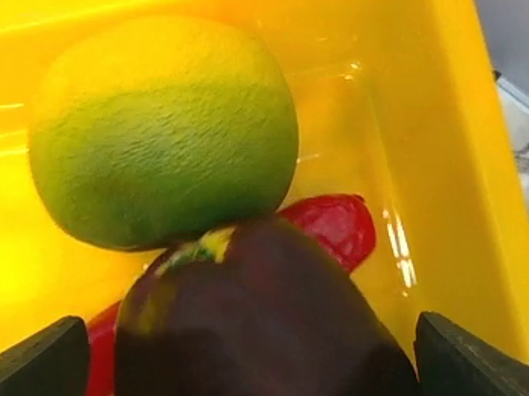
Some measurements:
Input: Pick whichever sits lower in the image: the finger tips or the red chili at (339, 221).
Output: the finger tips
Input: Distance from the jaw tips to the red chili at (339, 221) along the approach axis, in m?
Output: approximately 0.047 m
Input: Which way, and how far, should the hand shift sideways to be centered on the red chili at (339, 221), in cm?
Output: right: 2.7 cm
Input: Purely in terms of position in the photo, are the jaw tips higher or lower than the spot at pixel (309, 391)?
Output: higher
